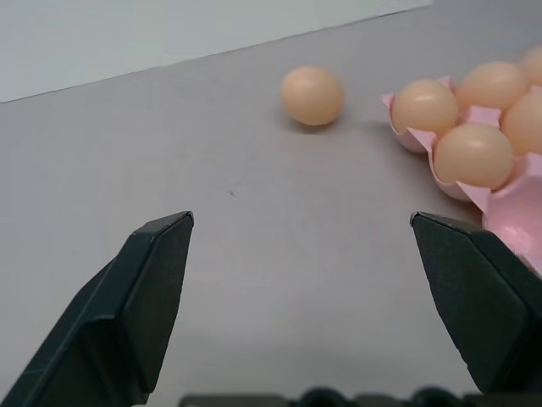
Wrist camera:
[INFO] depth at point (41,107): 0.255 m.
[INFO] point (488,299) depth (from camera): 0.068 m.
[INFO] true distance point (24,117) to point (41,107): 0.015 m.
